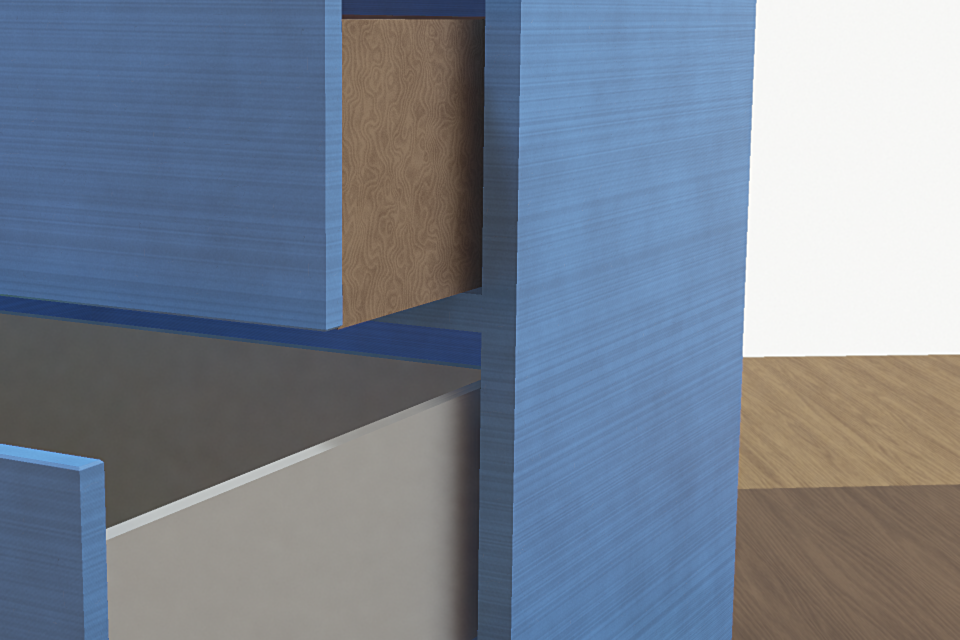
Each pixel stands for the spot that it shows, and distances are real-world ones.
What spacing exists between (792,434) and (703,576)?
376.5 cm

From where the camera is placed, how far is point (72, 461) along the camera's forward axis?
0.56 m

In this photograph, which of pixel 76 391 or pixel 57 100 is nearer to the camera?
pixel 57 100

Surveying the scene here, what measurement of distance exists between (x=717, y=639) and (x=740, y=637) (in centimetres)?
29.6

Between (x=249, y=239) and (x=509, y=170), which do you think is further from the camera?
(x=509, y=170)

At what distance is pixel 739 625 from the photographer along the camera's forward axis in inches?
54.37

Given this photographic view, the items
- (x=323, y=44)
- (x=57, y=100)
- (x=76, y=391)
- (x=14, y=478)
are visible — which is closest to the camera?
(x=14, y=478)

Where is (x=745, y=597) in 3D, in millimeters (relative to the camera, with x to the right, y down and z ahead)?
(220, 230, 1447)

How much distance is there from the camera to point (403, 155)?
72.4 cm

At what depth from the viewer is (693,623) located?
102.5 cm

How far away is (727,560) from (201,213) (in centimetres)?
49.5

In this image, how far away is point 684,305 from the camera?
962 mm

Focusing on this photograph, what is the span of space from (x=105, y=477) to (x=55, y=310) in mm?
315

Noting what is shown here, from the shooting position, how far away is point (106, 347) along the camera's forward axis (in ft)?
3.13

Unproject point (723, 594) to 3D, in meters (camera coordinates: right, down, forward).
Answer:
(0.149, 0.168, 1.071)

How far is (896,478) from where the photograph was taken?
4294 millimetres

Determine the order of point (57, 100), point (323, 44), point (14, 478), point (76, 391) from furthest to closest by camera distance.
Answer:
point (76, 391)
point (57, 100)
point (323, 44)
point (14, 478)

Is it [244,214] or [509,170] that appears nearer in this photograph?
[244,214]

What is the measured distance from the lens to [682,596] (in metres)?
1.00

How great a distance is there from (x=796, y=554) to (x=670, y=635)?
0.60m

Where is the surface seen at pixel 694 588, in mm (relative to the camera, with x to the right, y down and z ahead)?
(125, 157, 1021)

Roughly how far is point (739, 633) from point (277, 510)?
77.3 centimetres

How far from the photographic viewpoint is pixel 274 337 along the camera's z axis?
3.992 ft
